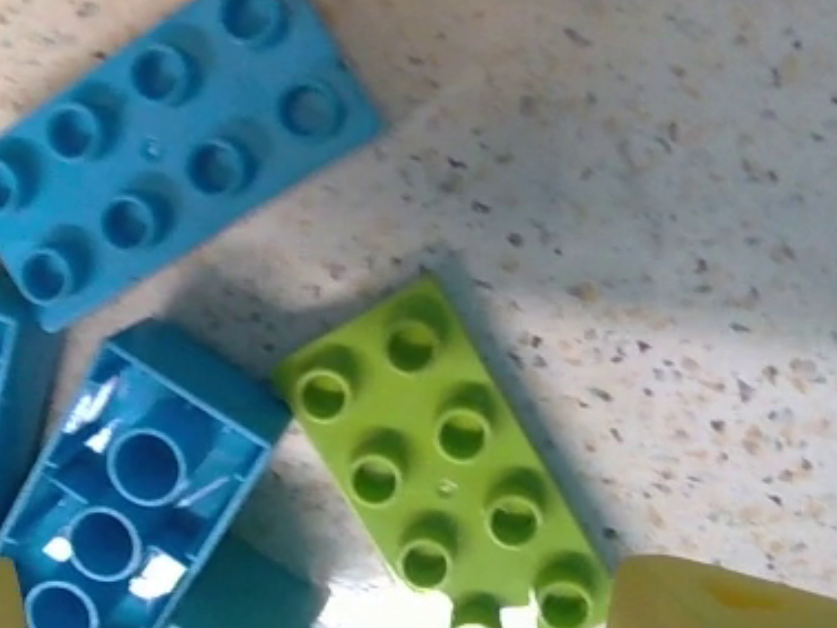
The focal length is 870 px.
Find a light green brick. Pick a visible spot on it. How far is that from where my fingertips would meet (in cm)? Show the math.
Where the fingertips would meet: pixel (313, 600), depth ≈ 9.3 cm
Light green brick: pixel (442, 480), depth ≈ 14.2 cm
Forward = object depth − fingertip depth = 14.2 − 9.3 = 4.9 cm
Right of the fingertips ≈ 2.2 cm
Down from the fingertips ≈ -0.1 cm
Straight-line distance = √(forward² + right² + down²) = √(4.9² + 2.2² + (-0.1)²) = 5.4 cm
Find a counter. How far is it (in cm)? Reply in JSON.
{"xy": [787, 180], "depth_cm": 13.5}
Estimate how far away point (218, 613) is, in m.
0.14
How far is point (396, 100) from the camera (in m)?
0.14
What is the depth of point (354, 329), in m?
0.14
